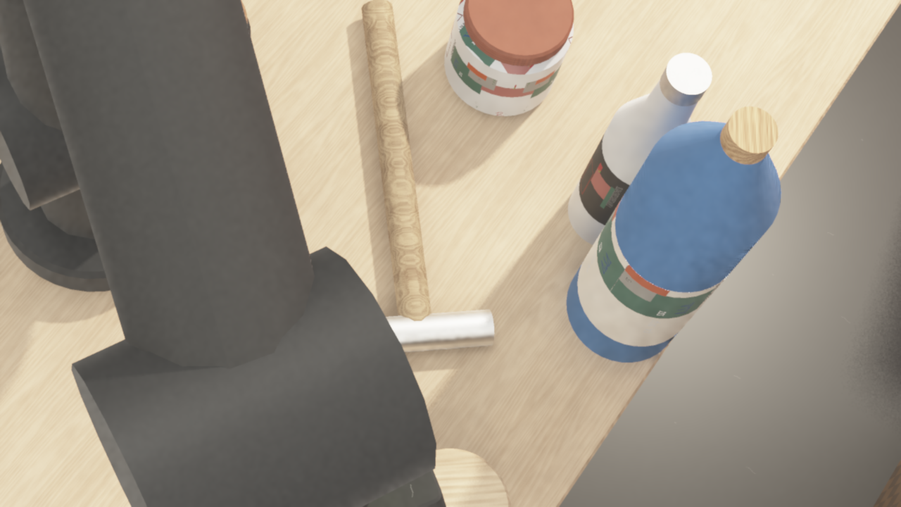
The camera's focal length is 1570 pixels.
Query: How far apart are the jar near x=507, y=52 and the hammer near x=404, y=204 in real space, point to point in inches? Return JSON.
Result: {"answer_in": 5.4}
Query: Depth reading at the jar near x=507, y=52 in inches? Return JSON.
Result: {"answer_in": 45.4}
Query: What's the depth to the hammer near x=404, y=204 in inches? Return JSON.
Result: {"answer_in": 46.2}
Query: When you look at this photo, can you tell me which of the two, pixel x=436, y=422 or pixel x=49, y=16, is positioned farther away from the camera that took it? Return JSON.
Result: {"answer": "pixel x=436, y=422"}
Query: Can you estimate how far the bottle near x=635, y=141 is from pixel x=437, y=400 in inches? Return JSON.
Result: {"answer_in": 9.5}
